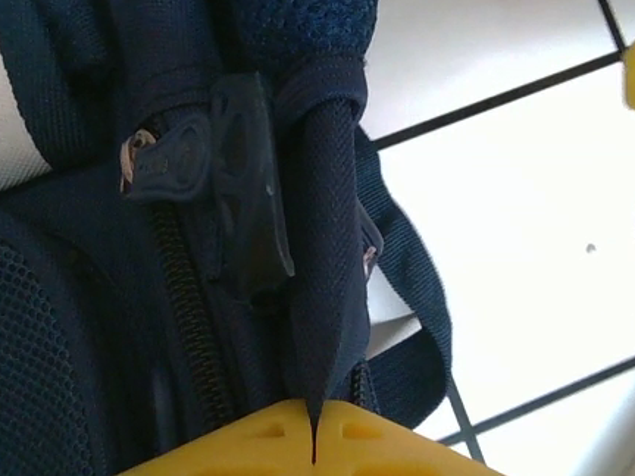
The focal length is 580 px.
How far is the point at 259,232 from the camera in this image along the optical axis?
0.301ft

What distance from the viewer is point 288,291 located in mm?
92

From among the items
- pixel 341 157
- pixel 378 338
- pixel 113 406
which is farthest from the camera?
pixel 378 338

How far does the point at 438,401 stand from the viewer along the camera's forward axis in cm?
18.4

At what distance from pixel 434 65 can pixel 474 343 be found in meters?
0.095

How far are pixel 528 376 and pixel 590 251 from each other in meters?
0.048

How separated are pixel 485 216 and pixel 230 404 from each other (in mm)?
122

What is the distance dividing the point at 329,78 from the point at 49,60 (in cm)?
9.3

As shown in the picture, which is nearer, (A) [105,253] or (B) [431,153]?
(A) [105,253]

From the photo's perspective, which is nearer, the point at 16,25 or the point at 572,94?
the point at 16,25

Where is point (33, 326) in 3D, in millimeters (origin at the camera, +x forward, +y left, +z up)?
(137, 68, -21)

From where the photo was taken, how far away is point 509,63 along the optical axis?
0.199 metres

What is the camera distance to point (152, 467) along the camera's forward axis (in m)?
0.070

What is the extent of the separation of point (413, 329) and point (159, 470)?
134 millimetres

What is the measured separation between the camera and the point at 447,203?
7.76 inches

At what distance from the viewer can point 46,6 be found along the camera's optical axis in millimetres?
149

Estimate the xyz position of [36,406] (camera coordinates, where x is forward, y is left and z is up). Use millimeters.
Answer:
(134, 65, -39)

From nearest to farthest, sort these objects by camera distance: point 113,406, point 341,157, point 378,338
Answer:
point 341,157 < point 113,406 < point 378,338

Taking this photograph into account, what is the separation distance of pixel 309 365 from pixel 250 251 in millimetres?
20

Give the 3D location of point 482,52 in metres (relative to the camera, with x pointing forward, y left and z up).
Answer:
(0.199, -0.057, 0.064)

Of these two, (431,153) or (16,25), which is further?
(431,153)

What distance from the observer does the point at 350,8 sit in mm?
99

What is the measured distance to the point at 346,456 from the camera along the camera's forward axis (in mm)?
73
